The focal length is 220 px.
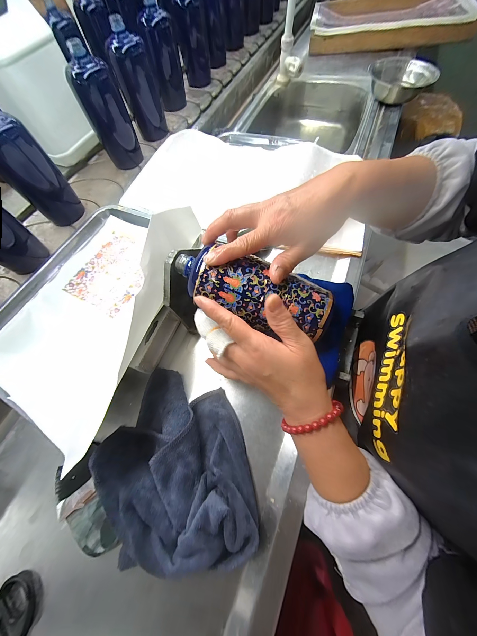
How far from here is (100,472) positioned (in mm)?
259

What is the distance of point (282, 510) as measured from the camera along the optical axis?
9.77 inches

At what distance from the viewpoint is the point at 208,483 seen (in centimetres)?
25.0

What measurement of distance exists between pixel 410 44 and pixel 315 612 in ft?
5.368

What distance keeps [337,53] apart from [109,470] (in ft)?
4.407

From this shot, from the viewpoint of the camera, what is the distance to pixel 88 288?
0.367 metres

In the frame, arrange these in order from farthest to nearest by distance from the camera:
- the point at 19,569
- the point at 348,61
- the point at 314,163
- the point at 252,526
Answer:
the point at 348,61, the point at 314,163, the point at 19,569, the point at 252,526

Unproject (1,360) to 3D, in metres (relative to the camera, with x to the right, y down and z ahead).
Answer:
(-0.341, 0.062, 0.313)

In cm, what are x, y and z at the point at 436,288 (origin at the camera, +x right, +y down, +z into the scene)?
(17.5, -2.6, 19.1)

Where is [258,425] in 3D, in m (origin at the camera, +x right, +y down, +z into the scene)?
(0.027, 0.146, 0.294)

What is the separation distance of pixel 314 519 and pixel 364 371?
0.194m

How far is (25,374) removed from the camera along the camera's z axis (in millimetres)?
299

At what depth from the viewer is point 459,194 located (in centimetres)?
23.2

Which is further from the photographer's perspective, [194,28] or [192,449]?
[194,28]

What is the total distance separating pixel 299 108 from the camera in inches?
29.24

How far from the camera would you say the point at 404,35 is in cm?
71.5

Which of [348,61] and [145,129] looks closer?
[145,129]

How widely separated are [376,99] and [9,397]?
100.5 centimetres

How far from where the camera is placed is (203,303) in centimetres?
22.2

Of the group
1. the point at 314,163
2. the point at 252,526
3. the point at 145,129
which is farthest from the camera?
the point at 145,129

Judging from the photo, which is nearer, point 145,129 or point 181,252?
point 181,252

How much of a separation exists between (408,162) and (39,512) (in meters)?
0.625

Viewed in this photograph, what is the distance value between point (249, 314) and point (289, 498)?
22.1 cm
